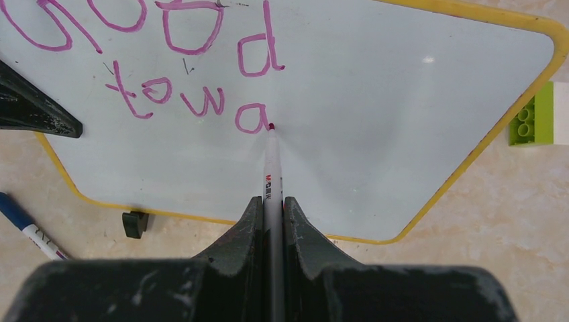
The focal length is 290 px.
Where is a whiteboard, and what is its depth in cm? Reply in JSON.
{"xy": [384, 83], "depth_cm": 15.6}
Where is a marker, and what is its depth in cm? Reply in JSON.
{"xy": [11, 209], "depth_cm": 27.1}
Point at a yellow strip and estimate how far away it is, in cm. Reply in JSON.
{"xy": [544, 25], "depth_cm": 13.0}
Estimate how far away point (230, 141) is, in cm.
19.6
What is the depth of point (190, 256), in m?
0.29
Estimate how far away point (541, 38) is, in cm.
13.3
